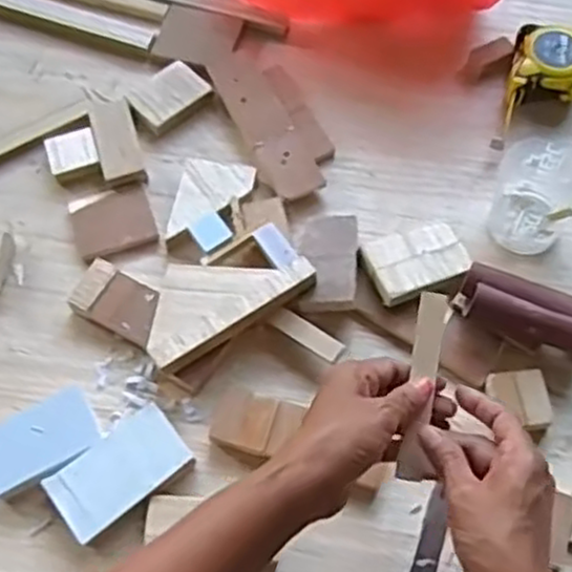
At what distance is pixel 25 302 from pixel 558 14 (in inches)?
22.00

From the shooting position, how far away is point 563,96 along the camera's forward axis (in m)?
0.668

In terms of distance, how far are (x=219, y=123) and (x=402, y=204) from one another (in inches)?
7.04

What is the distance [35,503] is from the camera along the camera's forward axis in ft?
1.813

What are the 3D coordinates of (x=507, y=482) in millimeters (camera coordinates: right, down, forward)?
(120, 106, 415)

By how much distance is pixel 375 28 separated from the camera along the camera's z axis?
2.386ft

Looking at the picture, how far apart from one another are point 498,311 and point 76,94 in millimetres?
424

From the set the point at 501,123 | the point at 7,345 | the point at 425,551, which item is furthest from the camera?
the point at 501,123

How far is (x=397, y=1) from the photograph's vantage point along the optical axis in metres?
0.699

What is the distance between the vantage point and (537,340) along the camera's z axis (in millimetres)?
562

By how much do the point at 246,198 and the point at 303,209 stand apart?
1.96 inches

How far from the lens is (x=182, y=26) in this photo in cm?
71.5

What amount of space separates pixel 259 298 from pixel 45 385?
172 mm

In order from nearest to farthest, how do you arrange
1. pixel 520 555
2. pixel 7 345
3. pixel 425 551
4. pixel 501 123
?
pixel 520 555 < pixel 425 551 < pixel 7 345 < pixel 501 123

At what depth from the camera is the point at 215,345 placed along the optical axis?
0.581m

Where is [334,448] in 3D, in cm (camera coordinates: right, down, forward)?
(2.6, 8.7, 41.3)

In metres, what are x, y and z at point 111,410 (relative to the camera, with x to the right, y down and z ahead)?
(-0.128, 0.092, 0.581)

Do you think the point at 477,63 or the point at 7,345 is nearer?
the point at 7,345

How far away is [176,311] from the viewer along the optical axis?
1.910 feet

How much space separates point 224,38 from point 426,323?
37.0 cm

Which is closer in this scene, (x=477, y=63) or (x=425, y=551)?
(x=425, y=551)

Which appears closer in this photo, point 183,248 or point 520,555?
point 520,555

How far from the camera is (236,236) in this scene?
60.7 cm
